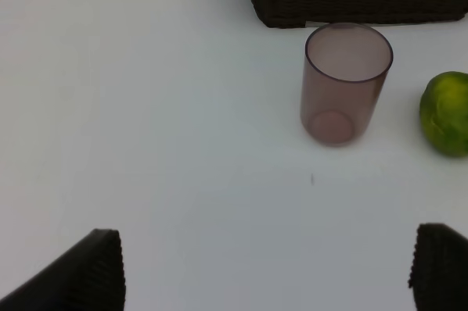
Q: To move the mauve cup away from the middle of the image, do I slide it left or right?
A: Right
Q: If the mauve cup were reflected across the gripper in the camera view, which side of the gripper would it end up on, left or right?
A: Left
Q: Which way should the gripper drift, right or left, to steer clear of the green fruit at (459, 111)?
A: Left
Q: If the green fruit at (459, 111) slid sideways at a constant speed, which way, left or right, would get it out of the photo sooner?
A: Right
